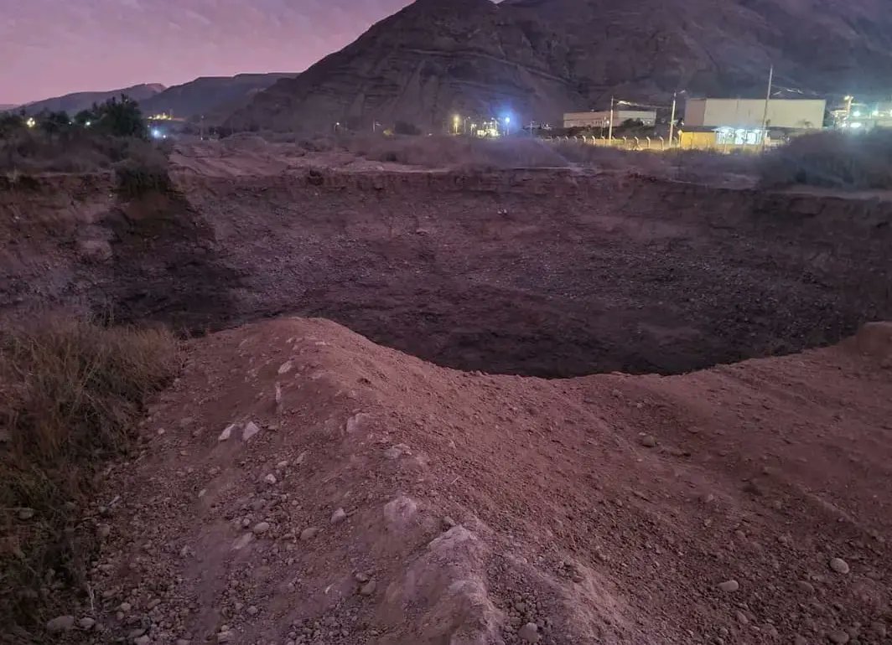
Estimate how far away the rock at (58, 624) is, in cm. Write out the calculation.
Endpoints: (45, 626), (74, 622)
Physical span ≈ 14.6 cm
Span in the image = sqrt((74 - 45)^2 + (626 - 622)^2) = 29 px
Focal length ≈ 660 px
Depth = focal length * physical span / span in the image = 660 * 14.6 / 29 = 332.3 cm
